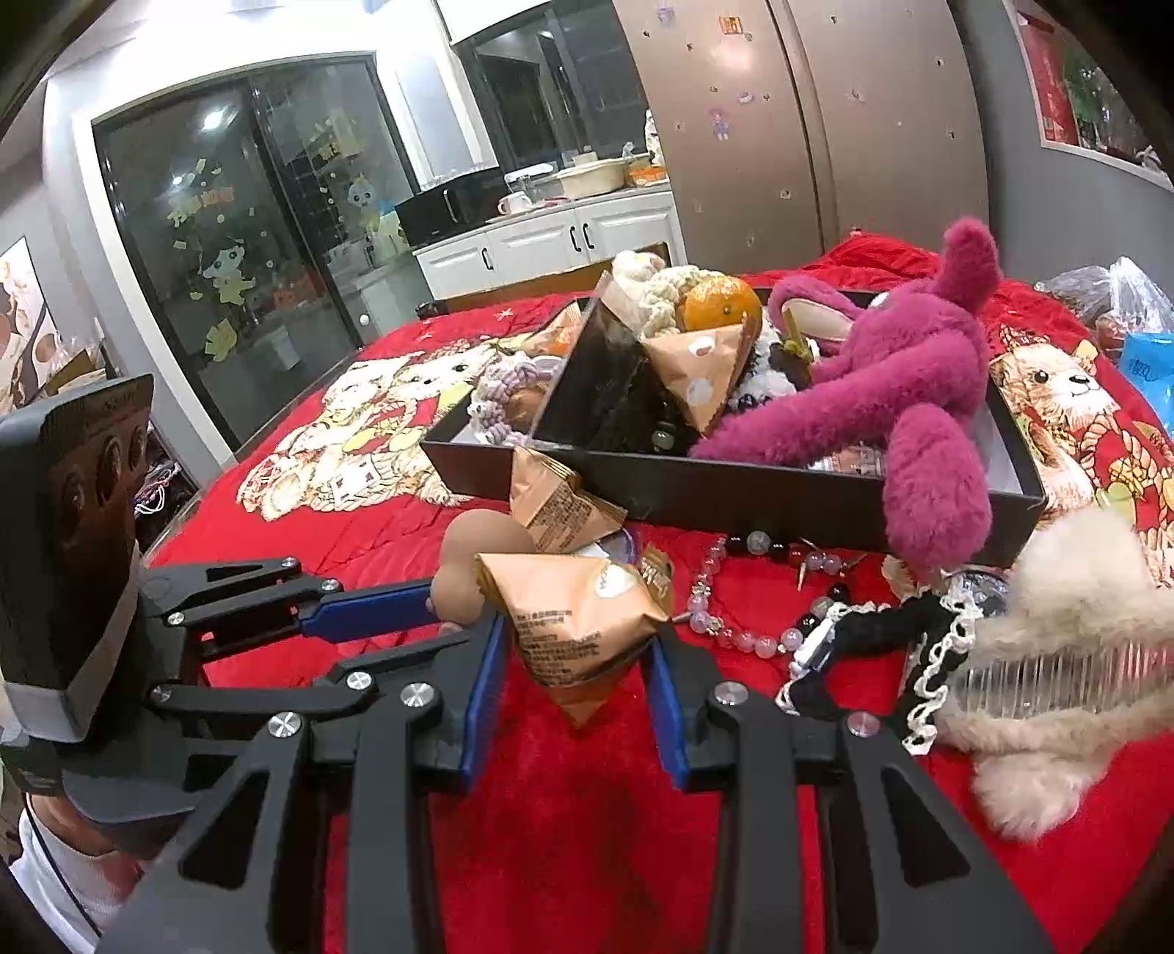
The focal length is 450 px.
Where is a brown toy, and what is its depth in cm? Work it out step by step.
Pixel: (478, 531)
Endpoints: (432, 606), (511, 517)
Span in the image = √((511 - 432)² + (606 - 517)²) = 119 px
Actual span ≈ 4.1 cm
Distance = focal length · actual span / span in the image = 450 · 4.1 / 119 = 15.5 cm
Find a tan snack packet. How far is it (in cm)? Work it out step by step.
Pixel: (564, 518)
Endpoints: (511, 476), (595, 540)
Span in the image = √((595 - 511)² + (540 - 476)²) = 106 px
Actual span ≈ 4.7 cm
Distance = focal length · actual span / span in the image = 450 · 4.7 / 106 = 20.0 cm
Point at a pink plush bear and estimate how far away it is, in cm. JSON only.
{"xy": [902, 385], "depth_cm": 12.9}
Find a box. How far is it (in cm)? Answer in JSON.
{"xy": [605, 402], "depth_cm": 20.6}
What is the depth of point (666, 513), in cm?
19.8
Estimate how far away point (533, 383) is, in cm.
25.2
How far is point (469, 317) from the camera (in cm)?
56.7
